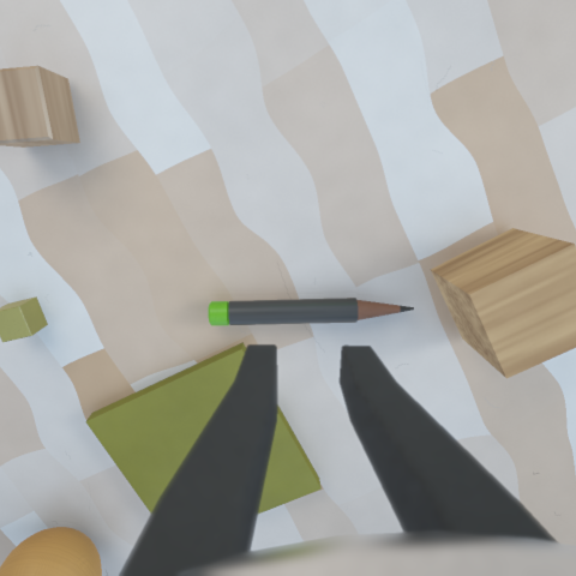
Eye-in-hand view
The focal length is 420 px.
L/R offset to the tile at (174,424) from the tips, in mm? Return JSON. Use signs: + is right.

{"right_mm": -63}

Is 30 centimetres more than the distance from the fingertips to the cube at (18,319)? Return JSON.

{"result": true}

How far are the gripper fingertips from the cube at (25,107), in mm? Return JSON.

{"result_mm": 153}

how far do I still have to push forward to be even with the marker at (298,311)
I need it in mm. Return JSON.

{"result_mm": 92}

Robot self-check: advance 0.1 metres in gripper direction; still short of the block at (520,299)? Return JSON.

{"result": false}

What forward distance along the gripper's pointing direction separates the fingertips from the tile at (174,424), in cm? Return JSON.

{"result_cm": 9.2}

